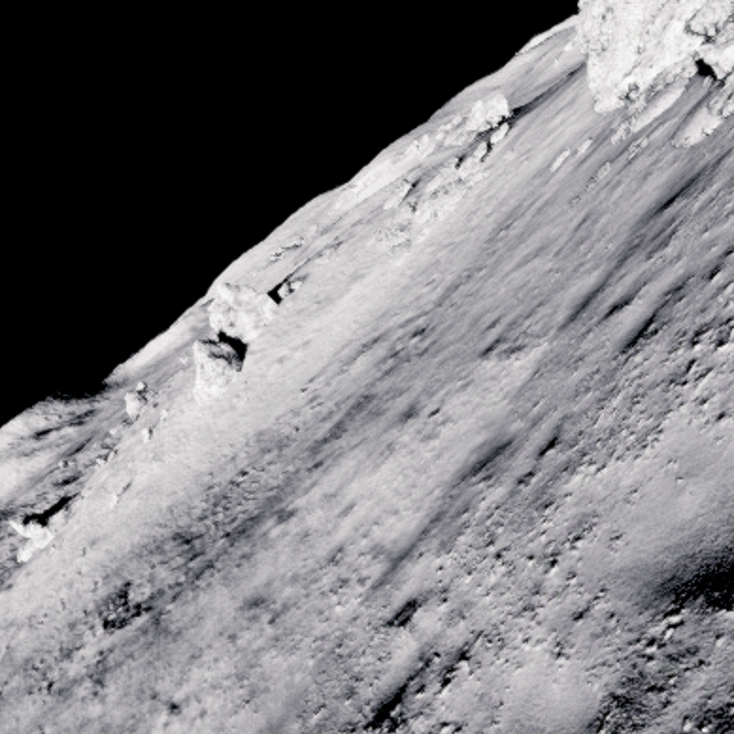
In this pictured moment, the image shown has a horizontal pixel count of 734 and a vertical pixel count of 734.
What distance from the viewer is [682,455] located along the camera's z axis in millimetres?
4373

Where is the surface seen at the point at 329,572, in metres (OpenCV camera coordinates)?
(-0.59, 3.14, 9.62)

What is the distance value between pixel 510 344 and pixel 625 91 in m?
7.90

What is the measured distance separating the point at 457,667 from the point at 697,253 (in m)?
4.53

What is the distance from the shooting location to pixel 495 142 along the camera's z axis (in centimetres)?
2446

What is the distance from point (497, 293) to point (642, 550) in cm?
882

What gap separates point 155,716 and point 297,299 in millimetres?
21745

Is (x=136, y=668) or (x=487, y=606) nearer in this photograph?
(x=487, y=606)

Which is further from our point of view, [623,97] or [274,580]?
[623,97]

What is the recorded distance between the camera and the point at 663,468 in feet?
14.7

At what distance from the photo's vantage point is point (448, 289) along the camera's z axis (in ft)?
55.2

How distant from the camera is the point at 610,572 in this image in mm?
4304

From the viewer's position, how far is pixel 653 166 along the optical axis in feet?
30.3

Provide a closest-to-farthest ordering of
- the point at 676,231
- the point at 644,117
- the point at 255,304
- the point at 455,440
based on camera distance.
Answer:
1. the point at 676,231
2. the point at 455,440
3. the point at 644,117
4. the point at 255,304

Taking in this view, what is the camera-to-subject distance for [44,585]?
27126mm

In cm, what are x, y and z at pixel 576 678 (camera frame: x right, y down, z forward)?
(132, 194, 400)

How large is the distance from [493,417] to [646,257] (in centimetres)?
279

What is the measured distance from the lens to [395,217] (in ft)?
88.6

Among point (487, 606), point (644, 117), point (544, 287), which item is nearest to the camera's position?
point (487, 606)

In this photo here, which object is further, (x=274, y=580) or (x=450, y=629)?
(x=274, y=580)

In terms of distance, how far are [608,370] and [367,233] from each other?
24.9m

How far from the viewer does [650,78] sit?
12.8m

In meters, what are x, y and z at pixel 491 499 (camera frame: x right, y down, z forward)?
(1.32, 1.38, 6.57)
